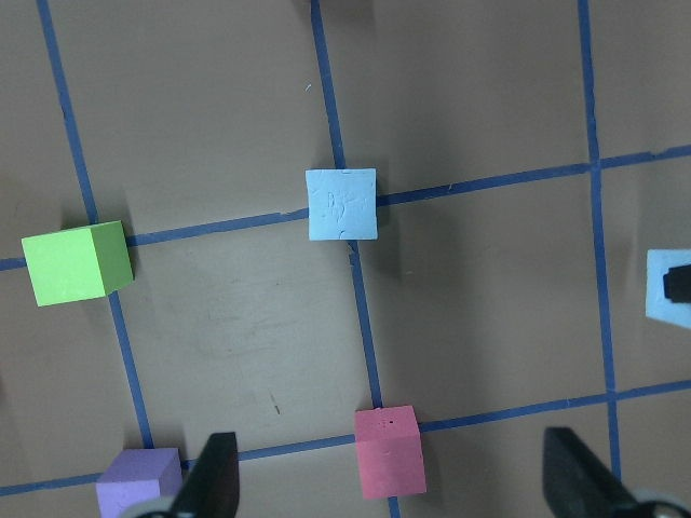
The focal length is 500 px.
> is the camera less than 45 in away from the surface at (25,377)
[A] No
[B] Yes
[B]
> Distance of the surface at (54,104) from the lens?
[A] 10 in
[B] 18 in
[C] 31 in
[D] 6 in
[B]
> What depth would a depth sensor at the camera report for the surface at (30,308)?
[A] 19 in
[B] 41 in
[A]
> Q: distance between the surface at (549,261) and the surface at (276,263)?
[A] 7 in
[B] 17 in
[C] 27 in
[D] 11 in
[D]
